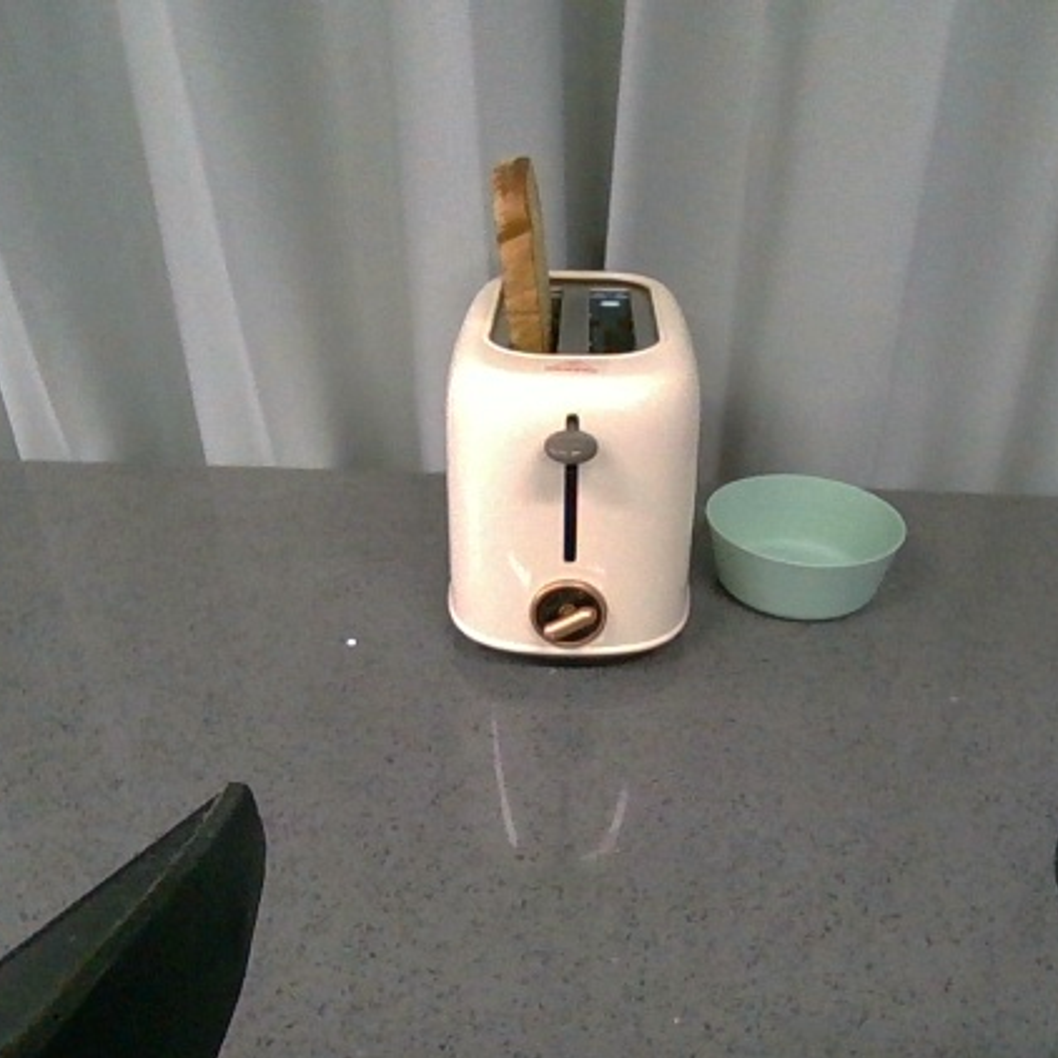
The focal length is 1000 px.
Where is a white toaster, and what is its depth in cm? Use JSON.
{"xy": [572, 445], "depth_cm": 44.7}
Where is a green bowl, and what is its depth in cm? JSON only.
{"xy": [811, 540], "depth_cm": 66.2}
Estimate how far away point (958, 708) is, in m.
0.523
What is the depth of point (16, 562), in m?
0.649
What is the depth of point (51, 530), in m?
0.689
